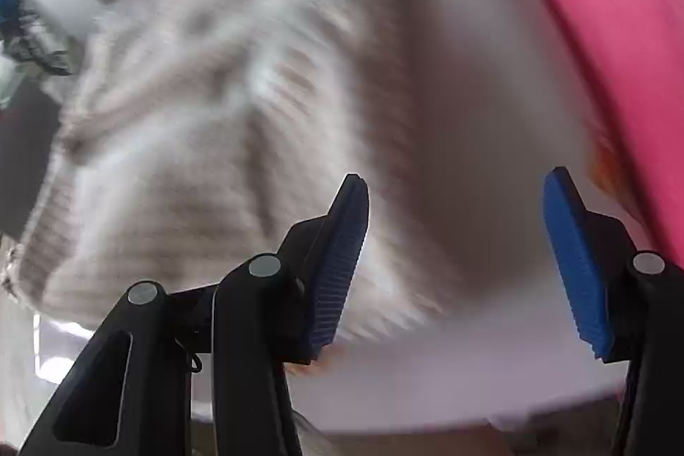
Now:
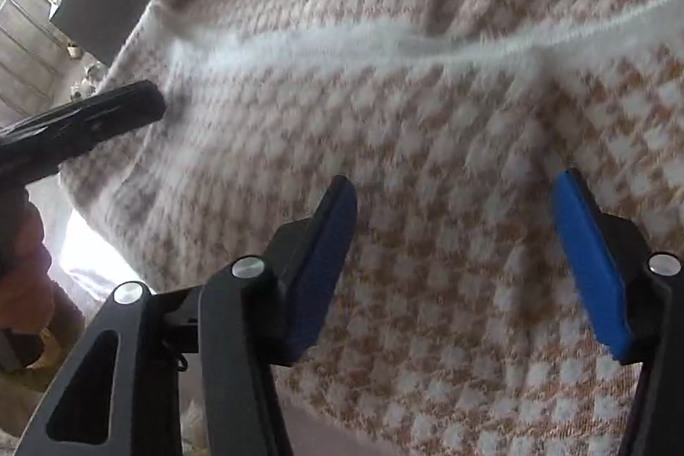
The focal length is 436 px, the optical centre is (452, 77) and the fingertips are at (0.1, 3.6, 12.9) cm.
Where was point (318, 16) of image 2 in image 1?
[156, 125]
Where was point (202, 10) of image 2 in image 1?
[91, 147]
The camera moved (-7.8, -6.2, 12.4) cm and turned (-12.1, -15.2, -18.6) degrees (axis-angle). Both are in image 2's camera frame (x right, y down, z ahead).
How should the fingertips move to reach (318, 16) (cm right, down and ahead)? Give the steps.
Match in image 1: (156, 125)
Lens distortion: too large to triangulate
Depth by eye ≈ 22.0 cm
Right of the camera ≈ -7.1 cm
Down from the camera ≈ -3.2 cm
From the fingertips = (right, down, depth) − fingertips = (-7.1, -3.2, 22.0) − (0.1, 3.6, 12.9) = (-7.2, -6.8, 9.1) cm
Between the fingers? no
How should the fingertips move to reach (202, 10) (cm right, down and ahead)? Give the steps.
Match in image 1: (91, 147)
Lens distortion: too large to triangulate
Depth by eye ≈ 28.6 cm
Right of the camera ≈ -18.9 cm
Down from the camera ≈ -5.0 cm
From the fingertips = (right, down, depth) − fingertips = (-18.9, -5.0, 28.6) − (0.1, 3.6, 12.9) = (-19.0, -8.6, 15.7) cm
Between the fingers? no
